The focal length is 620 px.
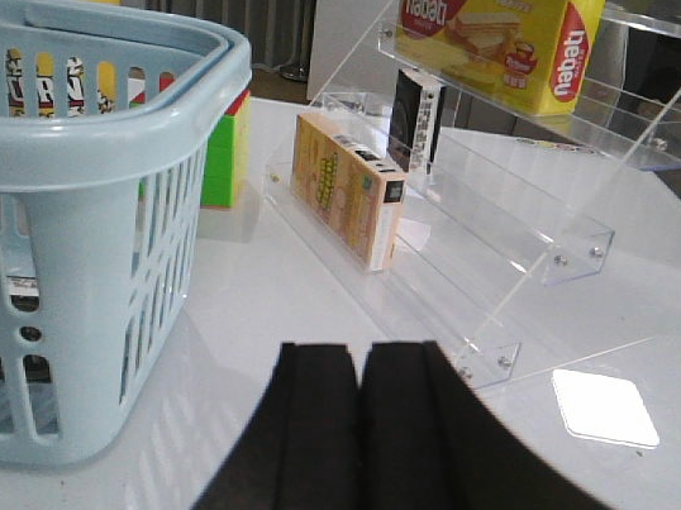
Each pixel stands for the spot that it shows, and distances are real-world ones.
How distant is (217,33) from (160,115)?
0.546ft

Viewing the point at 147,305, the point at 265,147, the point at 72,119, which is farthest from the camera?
the point at 265,147

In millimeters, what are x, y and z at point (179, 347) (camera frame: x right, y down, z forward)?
(-101, 58, 399)

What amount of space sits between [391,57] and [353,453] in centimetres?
53.5

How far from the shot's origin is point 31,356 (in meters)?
0.270

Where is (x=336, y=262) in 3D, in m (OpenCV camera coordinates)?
(-0.004, 0.006, 0.512)

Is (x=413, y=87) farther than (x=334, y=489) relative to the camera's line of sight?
Yes

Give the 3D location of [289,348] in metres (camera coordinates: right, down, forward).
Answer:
(-0.009, 0.017, 0.115)

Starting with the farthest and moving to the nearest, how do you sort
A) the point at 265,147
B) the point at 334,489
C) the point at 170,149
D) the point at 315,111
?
the point at 265,147
the point at 315,111
the point at 170,149
the point at 334,489

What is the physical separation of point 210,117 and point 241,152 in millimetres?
330

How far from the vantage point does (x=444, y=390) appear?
0.097 metres

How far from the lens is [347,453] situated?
0.086 metres

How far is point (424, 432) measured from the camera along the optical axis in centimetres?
9.1

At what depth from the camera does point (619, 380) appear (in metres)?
0.429

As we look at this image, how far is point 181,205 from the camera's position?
13.16 inches

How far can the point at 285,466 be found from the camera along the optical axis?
0.274 ft

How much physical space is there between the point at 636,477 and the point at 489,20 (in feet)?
1.055

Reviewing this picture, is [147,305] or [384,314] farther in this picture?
[384,314]

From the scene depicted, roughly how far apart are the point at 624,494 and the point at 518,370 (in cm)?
10.0

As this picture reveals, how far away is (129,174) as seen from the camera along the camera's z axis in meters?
0.210

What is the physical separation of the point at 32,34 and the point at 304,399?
367 millimetres

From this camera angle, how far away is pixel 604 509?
0.234 ft

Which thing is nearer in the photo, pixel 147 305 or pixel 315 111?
pixel 147 305
